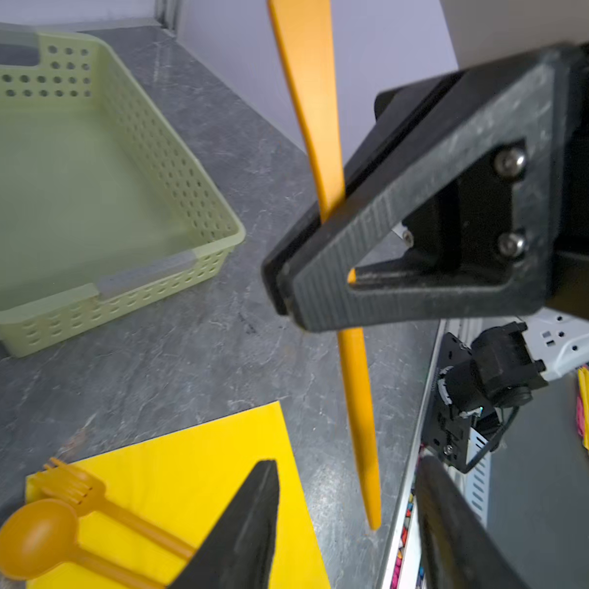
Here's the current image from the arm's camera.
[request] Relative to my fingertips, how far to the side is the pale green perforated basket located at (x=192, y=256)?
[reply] Left 134 millimeters.
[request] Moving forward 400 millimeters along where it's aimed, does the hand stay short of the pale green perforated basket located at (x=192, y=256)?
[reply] No.
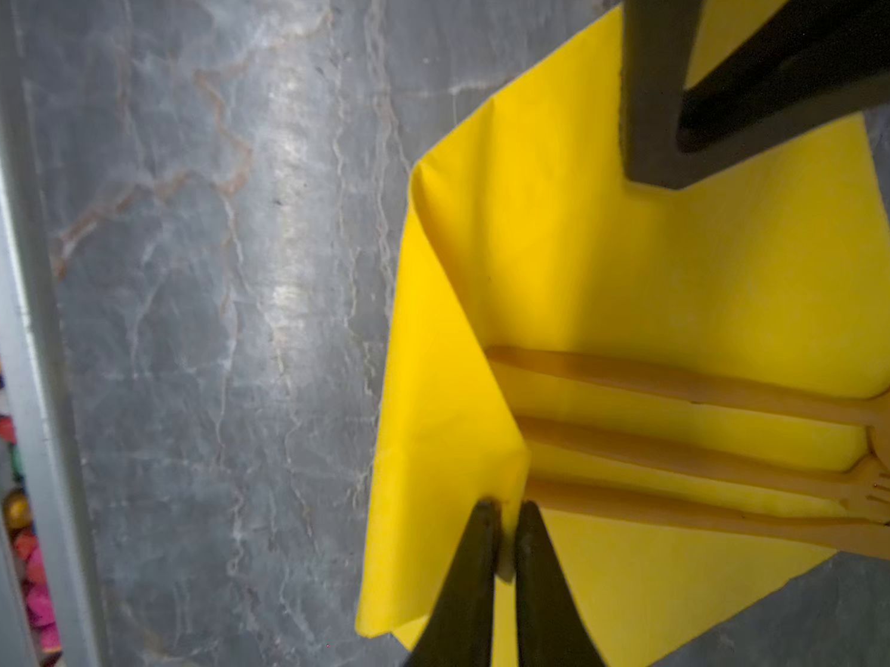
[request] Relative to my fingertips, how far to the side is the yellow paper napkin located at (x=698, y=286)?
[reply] Right 59 millimeters.
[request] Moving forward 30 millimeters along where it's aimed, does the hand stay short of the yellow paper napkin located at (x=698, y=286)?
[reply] Yes.
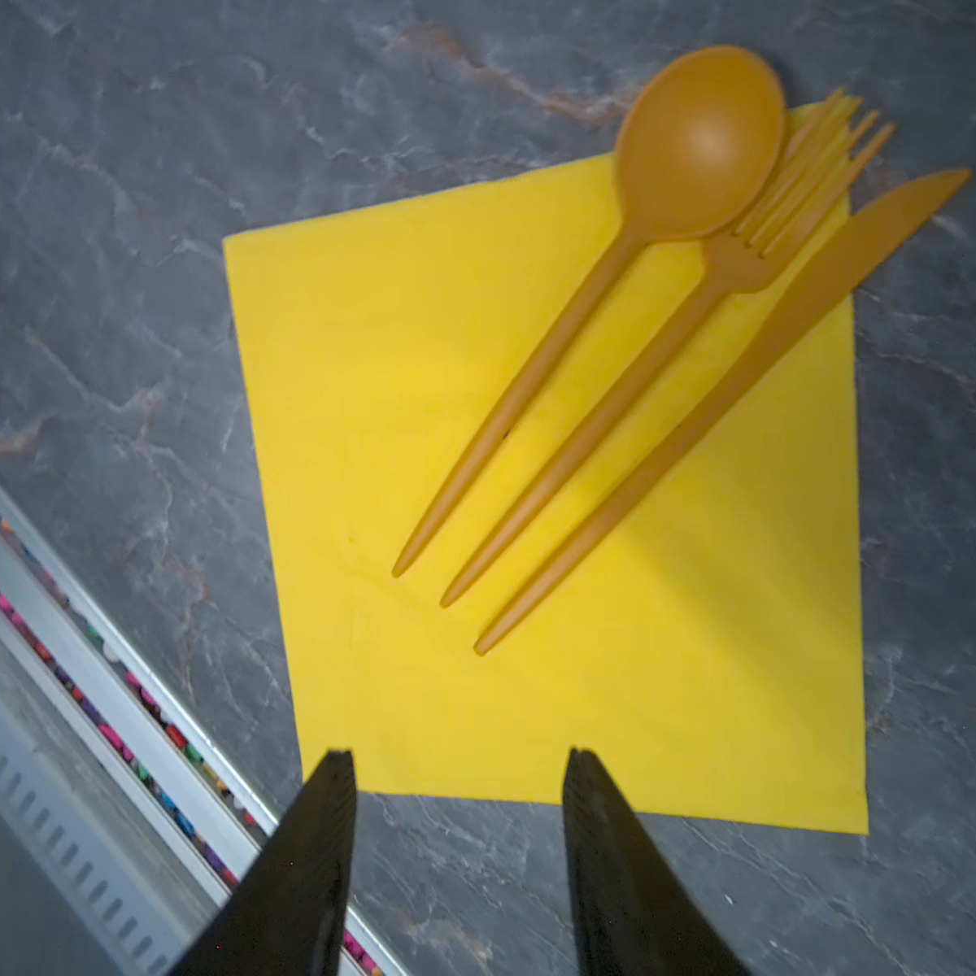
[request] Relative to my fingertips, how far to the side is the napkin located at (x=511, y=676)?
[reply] Right 22 millimeters.
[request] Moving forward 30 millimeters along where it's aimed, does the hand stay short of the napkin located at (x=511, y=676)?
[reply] Yes.
